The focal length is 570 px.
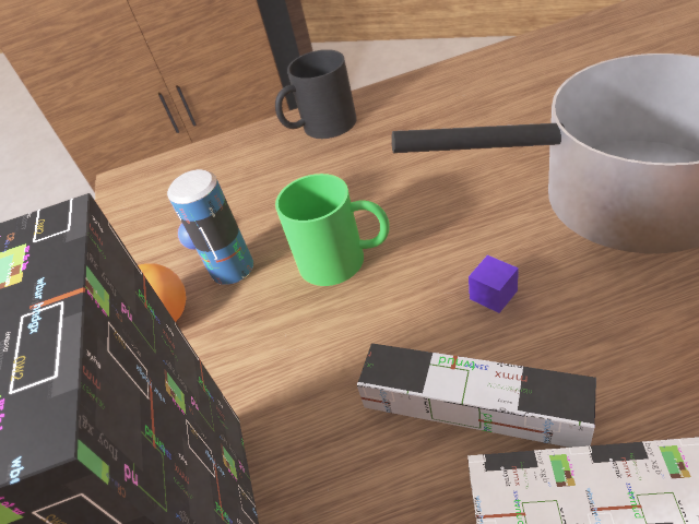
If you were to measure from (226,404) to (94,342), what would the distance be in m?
0.25

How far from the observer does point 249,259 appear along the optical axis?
664 millimetres

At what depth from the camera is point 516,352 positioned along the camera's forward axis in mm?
532

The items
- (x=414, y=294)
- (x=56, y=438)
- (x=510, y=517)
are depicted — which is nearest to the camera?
(x=56, y=438)

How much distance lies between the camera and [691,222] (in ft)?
1.79

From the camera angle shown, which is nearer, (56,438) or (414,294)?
(56,438)

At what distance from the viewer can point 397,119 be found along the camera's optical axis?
2.762 feet

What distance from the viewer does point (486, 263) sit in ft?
1.86

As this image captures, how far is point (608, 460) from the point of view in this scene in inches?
16.58

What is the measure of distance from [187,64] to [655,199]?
1606 millimetres

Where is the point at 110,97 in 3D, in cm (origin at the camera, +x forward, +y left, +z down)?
(175.9, 73.8, -50.8)

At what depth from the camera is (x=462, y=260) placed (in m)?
0.62

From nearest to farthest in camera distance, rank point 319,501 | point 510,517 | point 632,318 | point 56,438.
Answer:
point 56,438
point 510,517
point 319,501
point 632,318

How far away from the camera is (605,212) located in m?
0.57

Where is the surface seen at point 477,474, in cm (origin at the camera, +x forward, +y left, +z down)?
(43.2, -9.8, 16.1)

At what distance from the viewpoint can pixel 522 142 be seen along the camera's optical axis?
0.57m

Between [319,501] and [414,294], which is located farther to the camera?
[414,294]

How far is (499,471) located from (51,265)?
339 millimetres

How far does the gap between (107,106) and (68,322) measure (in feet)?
5.59

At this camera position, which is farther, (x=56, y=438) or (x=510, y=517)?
(x=510, y=517)

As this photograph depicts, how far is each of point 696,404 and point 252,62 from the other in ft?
5.70

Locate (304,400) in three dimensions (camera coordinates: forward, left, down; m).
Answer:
(0.540, 0.043, 0.131)

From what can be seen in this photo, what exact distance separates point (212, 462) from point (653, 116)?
618 mm
